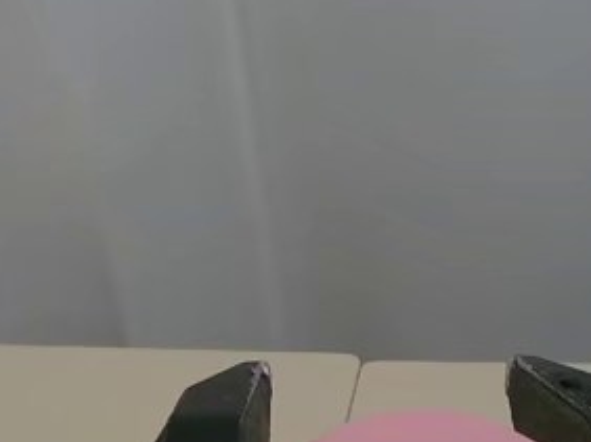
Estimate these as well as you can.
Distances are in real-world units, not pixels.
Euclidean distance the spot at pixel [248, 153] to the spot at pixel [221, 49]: 110 mm
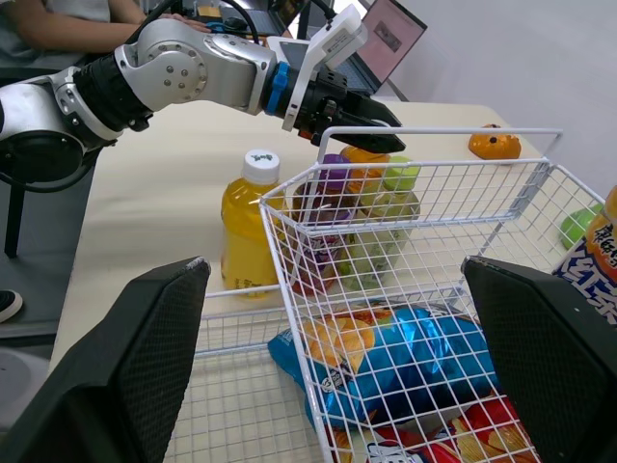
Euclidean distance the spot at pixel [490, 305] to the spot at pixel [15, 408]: 507 mm
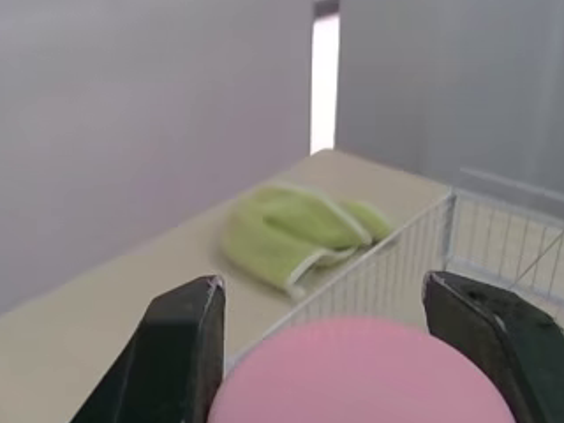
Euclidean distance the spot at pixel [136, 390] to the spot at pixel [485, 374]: 39 mm
